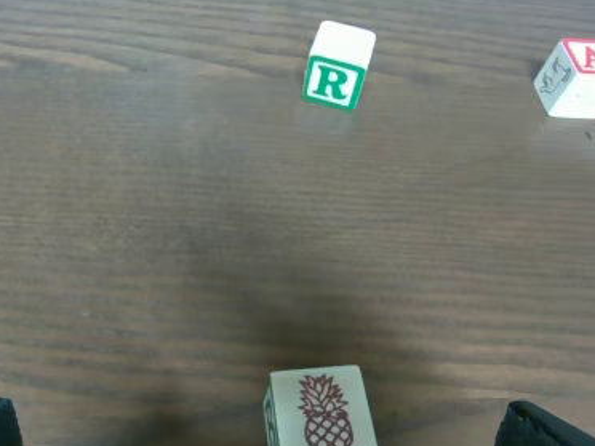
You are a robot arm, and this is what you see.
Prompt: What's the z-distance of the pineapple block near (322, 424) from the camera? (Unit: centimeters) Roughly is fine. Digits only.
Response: 16

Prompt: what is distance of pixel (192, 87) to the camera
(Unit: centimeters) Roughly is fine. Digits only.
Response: 28

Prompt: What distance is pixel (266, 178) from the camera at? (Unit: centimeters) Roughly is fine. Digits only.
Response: 25

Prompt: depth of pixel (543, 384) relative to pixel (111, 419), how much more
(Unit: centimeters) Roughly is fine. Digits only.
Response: 3

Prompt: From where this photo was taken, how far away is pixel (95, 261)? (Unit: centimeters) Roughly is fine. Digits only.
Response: 21

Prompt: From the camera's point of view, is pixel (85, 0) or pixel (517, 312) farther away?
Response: pixel (85, 0)

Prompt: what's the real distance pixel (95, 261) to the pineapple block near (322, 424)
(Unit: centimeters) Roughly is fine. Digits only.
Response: 12

